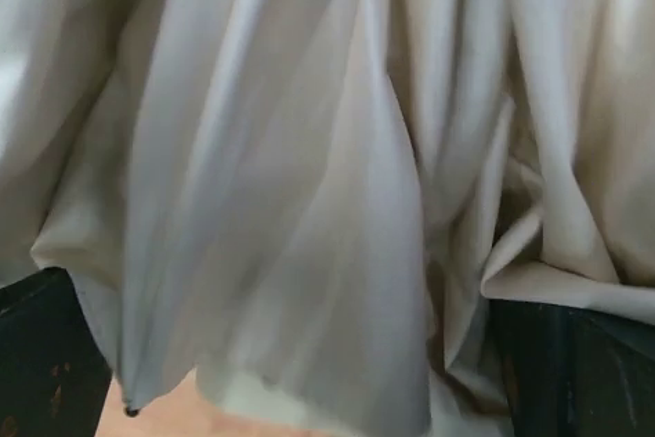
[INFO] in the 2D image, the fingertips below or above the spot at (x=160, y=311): Above.
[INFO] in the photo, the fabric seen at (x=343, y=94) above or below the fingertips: Above.
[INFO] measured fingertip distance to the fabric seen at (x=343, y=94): 2.1 inches.
